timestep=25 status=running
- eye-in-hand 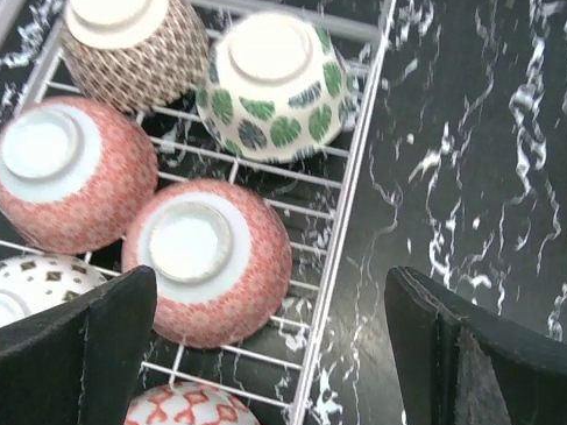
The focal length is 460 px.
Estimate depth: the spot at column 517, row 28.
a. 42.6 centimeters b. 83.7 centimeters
a
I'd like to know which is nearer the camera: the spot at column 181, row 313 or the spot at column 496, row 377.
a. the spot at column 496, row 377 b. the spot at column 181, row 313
a
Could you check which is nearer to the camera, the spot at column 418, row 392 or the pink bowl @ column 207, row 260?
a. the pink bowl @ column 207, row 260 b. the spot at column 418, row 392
b
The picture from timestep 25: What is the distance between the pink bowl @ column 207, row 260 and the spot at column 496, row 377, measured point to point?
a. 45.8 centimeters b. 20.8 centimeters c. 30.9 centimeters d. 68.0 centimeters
b
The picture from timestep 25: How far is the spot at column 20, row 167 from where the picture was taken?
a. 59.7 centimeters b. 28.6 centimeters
b
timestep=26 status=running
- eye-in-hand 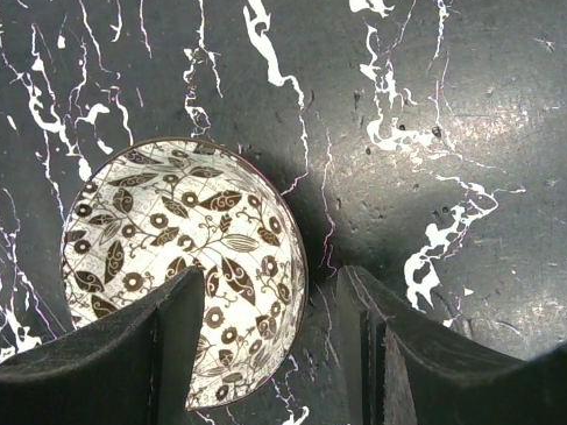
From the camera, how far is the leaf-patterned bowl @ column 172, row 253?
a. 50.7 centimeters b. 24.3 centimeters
b
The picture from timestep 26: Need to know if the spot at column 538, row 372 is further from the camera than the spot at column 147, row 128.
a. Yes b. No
b
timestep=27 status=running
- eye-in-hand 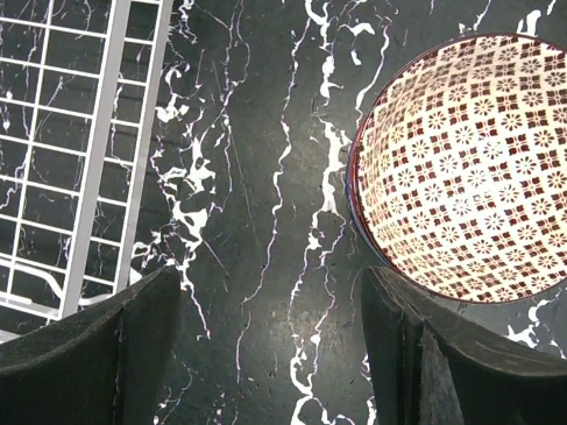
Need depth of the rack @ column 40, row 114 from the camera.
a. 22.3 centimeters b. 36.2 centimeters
b
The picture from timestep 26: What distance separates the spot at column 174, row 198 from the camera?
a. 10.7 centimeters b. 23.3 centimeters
b
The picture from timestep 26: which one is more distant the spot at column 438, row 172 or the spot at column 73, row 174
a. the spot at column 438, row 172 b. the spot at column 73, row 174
b
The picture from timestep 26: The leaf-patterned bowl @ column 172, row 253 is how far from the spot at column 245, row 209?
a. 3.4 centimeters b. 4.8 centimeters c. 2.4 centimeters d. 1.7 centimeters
b
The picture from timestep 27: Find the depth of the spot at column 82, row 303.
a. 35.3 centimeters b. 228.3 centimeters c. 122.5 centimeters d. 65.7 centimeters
a
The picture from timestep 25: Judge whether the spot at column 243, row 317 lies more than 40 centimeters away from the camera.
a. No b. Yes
a
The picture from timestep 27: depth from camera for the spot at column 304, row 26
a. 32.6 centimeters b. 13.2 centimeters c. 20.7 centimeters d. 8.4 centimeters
a
